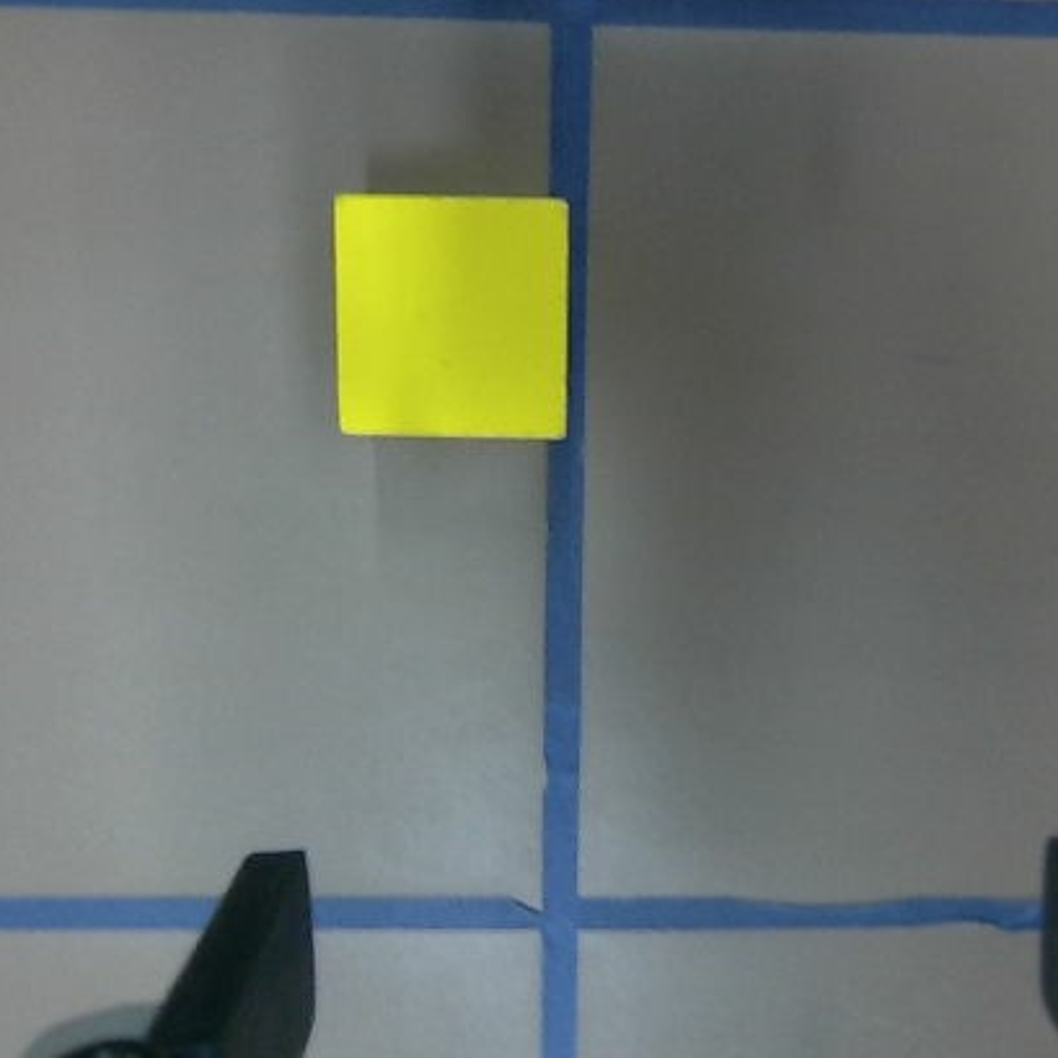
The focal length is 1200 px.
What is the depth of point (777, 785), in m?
0.33
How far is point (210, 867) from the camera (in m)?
0.33
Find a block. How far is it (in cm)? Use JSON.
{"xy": [451, 283], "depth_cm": 25.7}
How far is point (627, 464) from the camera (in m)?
0.32
